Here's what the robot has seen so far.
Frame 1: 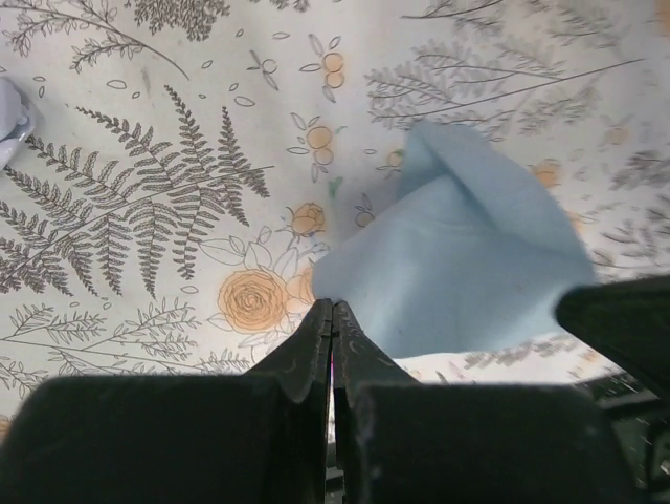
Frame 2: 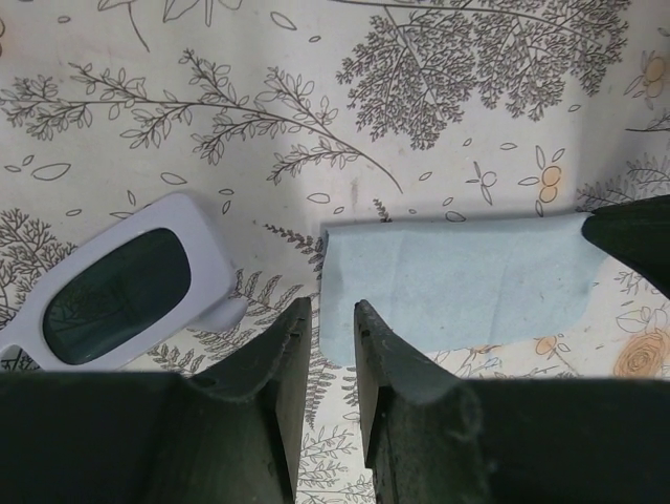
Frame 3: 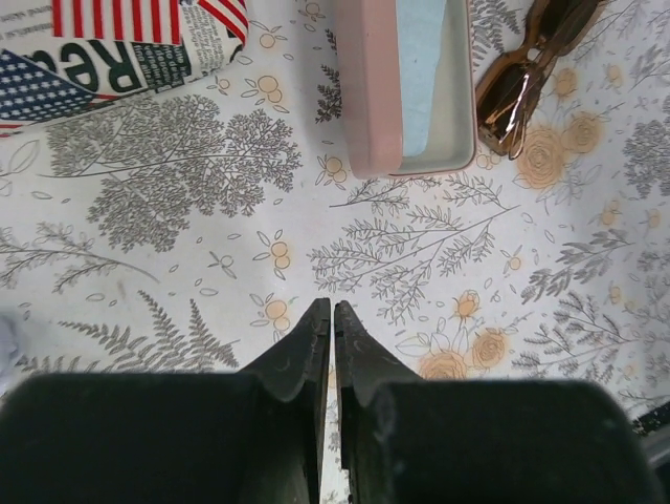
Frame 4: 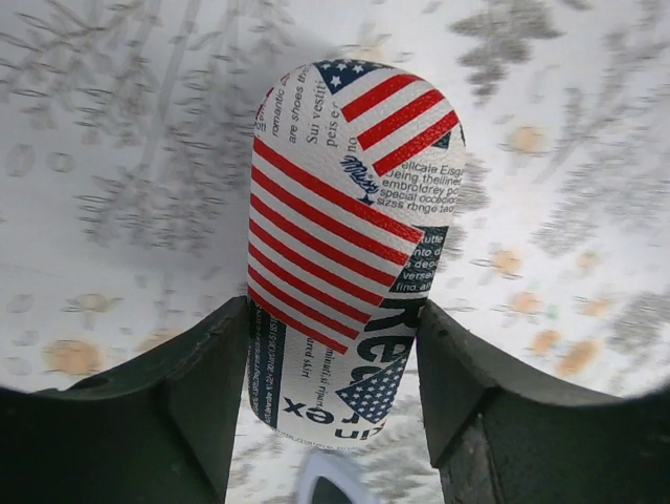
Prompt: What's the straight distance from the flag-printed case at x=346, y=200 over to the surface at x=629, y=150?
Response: 16.6 cm

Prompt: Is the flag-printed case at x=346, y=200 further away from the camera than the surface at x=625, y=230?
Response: no

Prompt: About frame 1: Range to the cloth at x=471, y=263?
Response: 17.9 cm

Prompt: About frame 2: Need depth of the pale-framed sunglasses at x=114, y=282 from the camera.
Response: 13.0 cm

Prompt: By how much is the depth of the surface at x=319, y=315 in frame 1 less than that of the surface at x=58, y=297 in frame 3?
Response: 9.1 cm

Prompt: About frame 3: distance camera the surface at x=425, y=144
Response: 26.0 cm

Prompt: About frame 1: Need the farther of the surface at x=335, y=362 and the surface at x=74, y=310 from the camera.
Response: the surface at x=74, y=310

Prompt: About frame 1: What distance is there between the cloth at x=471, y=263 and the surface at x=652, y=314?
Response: 6.6 cm

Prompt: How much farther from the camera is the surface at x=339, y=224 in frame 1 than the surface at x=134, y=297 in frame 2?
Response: 10.3 cm

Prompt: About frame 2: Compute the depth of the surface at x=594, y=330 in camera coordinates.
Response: 22.2 cm

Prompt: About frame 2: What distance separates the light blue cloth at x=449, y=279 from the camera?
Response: 18.3 cm

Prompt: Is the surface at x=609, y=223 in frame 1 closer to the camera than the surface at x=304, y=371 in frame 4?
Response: no

